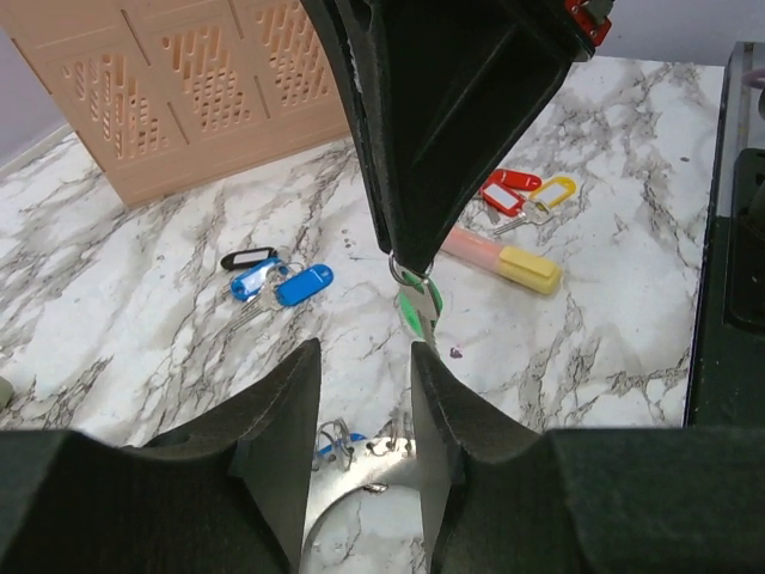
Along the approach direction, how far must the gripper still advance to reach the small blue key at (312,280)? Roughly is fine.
About 16 cm
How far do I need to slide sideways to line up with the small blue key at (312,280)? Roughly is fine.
Left: 5 cm
